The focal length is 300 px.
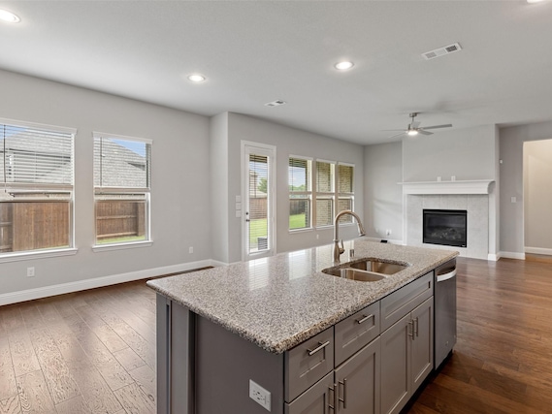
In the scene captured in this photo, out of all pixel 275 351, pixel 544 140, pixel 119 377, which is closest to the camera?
pixel 275 351

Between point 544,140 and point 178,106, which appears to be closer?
point 178,106

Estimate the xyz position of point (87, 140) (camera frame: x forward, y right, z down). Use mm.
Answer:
(4157, -2682, -953)

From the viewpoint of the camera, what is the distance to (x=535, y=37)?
2974 millimetres

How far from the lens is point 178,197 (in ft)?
16.9

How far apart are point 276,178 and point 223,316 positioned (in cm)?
508

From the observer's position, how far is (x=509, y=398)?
2.05 m

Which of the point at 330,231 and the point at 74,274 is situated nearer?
the point at 74,274

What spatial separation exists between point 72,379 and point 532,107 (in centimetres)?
715

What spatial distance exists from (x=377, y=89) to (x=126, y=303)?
4.42m

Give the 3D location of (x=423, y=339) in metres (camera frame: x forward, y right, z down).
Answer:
(2.05, 0.98, 0.89)

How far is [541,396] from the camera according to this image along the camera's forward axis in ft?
6.84

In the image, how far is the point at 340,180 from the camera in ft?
26.9

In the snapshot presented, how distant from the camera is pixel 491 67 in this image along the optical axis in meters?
3.63

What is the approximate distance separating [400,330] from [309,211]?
545cm

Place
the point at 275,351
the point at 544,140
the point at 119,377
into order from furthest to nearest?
the point at 544,140, the point at 119,377, the point at 275,351

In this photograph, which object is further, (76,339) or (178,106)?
(178,106)

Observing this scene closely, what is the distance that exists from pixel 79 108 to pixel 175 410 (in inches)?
164

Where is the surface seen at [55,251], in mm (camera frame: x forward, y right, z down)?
(3876, -2940, 596)

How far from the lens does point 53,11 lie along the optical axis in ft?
7.88

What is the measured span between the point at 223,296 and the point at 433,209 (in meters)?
6.98

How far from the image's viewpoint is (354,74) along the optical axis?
3.80 meters

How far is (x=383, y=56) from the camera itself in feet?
10.9
